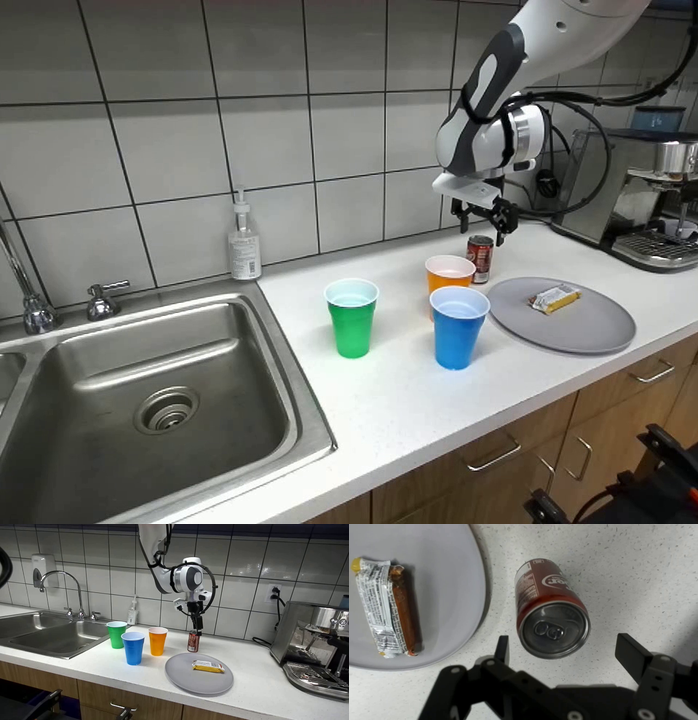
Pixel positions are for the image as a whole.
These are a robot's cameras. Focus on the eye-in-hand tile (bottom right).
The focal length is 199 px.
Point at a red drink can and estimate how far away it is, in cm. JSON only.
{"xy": [543, 588], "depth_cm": 15.2}
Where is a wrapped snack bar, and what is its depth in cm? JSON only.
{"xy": [381, 611], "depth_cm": 20.9}
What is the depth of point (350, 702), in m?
0.33
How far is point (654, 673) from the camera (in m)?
0.09
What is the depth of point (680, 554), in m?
0.23
